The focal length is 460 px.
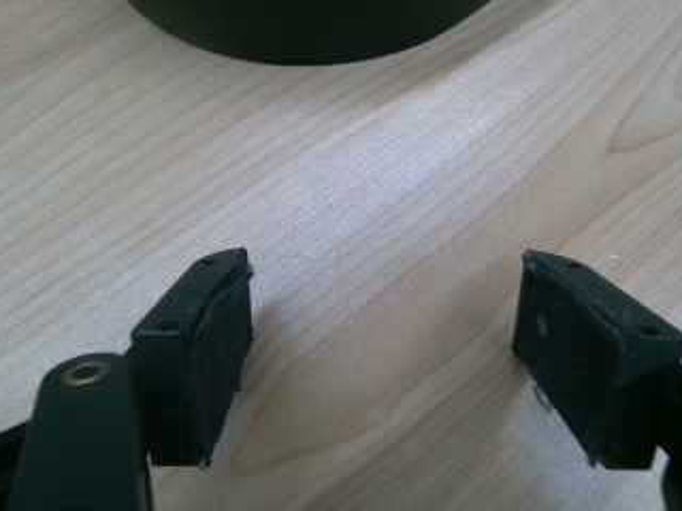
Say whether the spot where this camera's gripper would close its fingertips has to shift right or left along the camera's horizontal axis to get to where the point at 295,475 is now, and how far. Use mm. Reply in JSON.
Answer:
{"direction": "left", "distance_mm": 20}

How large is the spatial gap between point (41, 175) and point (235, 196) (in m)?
0.05

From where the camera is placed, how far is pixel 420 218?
120mm

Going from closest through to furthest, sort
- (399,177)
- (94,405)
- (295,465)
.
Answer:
(94,405)
(295,465)
(399,177)

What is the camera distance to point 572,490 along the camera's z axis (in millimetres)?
95

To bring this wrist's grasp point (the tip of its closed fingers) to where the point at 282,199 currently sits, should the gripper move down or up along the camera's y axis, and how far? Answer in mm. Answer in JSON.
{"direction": "up", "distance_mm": 21}

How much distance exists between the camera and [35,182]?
4.86 inches

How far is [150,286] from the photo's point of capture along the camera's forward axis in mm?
112

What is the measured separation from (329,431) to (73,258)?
0.249 ft

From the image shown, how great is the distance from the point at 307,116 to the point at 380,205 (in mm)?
36

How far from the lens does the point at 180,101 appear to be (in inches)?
5.30

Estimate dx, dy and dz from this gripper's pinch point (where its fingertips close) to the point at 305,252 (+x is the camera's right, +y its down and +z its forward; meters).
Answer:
(-0.019, -0.007, 0.004)

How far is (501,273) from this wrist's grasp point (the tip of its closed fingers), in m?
0.03

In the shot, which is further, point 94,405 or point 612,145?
point 612,145

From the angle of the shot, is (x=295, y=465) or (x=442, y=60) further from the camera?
(x=442, y=60)

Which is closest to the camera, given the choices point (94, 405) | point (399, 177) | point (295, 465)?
point (94, 405)

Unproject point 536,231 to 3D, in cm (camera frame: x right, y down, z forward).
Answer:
(5.0, -0.6, 11.9)

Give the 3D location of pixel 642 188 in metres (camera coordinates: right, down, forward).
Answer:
(0.082, -0.018, 0.124)

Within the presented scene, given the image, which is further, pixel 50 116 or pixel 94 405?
pixel 50 116

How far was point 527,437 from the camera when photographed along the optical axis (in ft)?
0.32

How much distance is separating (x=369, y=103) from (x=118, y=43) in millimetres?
82

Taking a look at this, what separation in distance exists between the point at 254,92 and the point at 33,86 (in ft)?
0.22

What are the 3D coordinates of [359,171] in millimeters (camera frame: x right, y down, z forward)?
(5, -23, 126)

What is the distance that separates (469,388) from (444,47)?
0.339 feet

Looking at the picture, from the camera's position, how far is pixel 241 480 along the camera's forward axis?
0.10 metres

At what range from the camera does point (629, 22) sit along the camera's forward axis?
0.15 meters

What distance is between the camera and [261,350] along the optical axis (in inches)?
4.18
